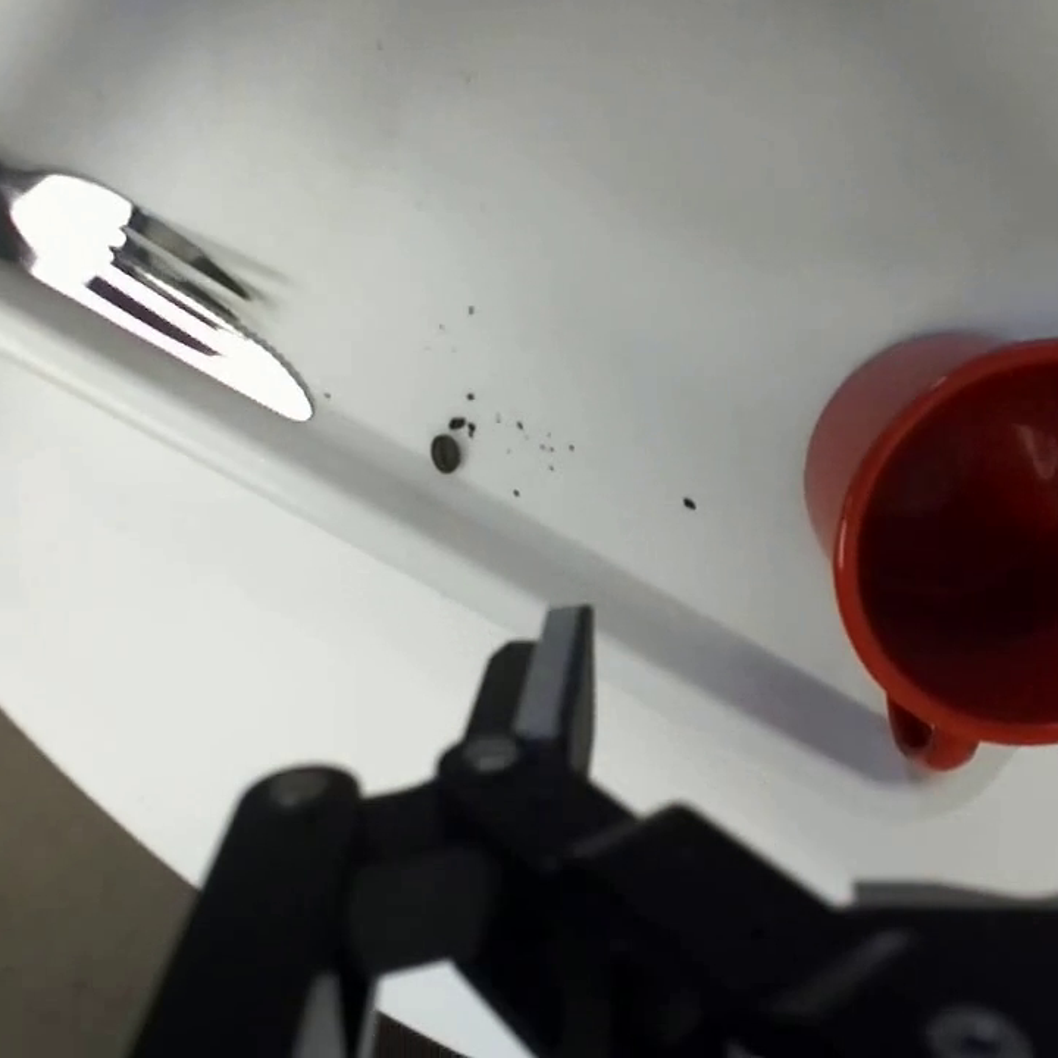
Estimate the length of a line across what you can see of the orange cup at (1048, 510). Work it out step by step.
True span ≈ 8.4 cm
Opposite edges: (1048, 341), (1048, 742)
Span in pixels = 742 - 341 = 401 px
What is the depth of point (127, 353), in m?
0.279
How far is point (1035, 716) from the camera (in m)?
0.234
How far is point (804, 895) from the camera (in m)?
0.090
